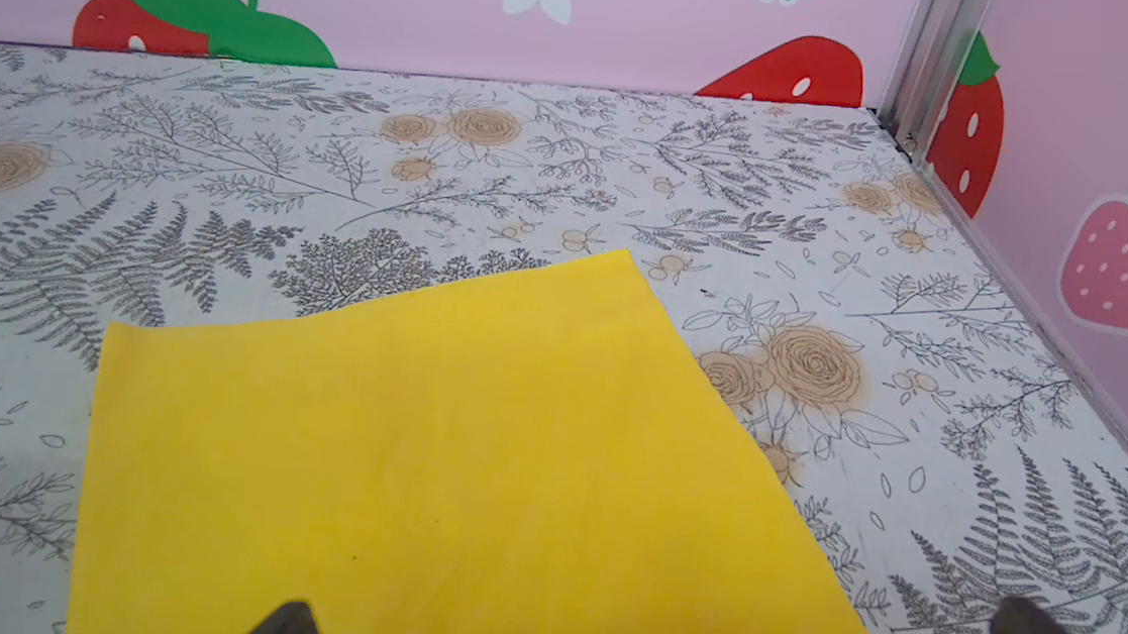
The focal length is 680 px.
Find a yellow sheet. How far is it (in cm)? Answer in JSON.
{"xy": [473, 461], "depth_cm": 22.5}
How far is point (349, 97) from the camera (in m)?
0.385
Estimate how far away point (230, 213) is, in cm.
30.0
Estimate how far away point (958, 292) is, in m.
0.334
